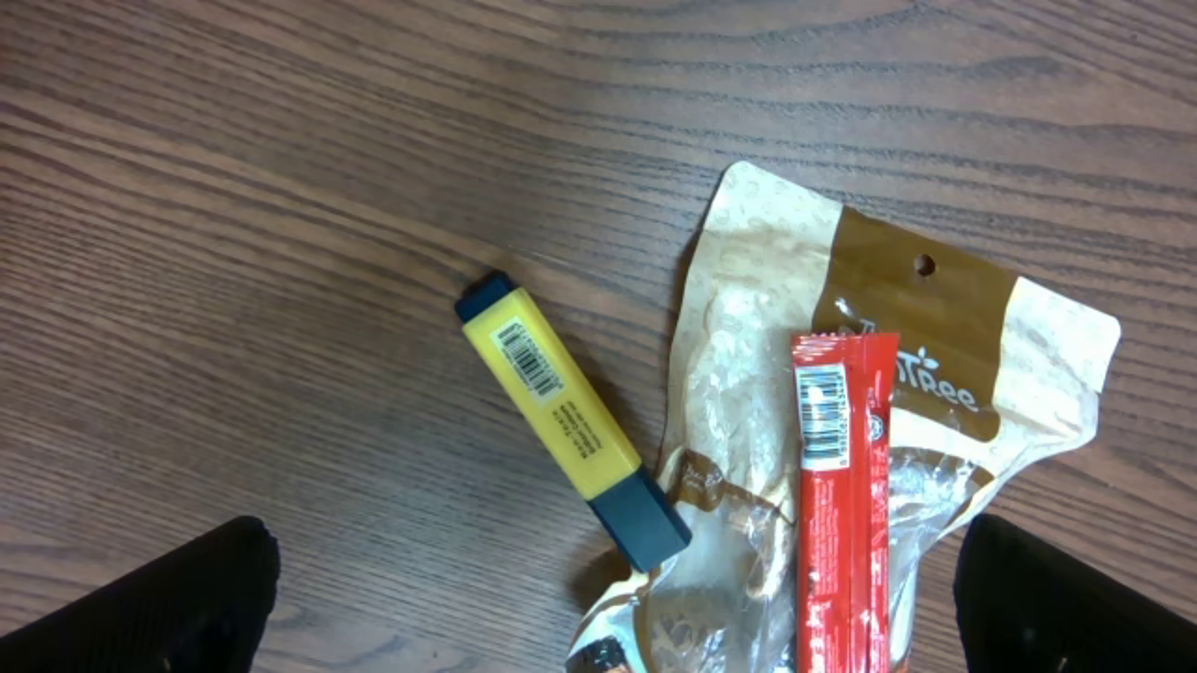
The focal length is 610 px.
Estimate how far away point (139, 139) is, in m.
0.204
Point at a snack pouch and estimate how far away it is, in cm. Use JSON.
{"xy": [805, 268], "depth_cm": 20.3}
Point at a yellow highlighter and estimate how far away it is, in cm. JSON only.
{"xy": [509, 333], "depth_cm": 20.4}
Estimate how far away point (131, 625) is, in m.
0.064
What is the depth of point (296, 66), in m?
0.200
